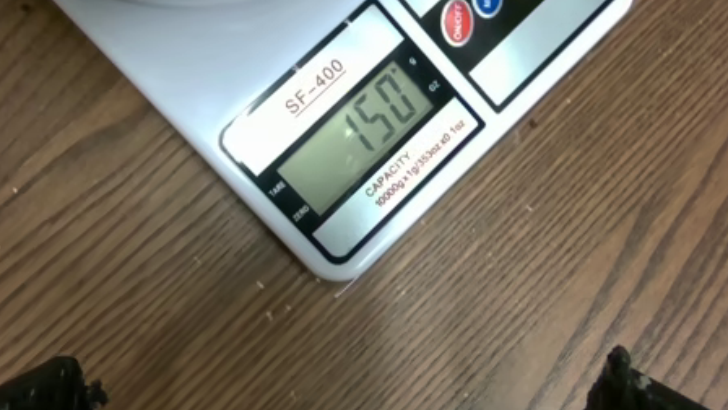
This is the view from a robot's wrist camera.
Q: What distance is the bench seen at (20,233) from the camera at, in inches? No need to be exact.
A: The bench seen at (20,233) sits about 7 in away.
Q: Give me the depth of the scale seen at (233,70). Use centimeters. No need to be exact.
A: It's 16 cm away.
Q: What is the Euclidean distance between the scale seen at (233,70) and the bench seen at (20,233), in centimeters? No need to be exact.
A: Straight line: 9 cm.
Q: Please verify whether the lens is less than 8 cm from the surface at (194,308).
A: no
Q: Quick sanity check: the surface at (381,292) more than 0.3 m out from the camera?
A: no
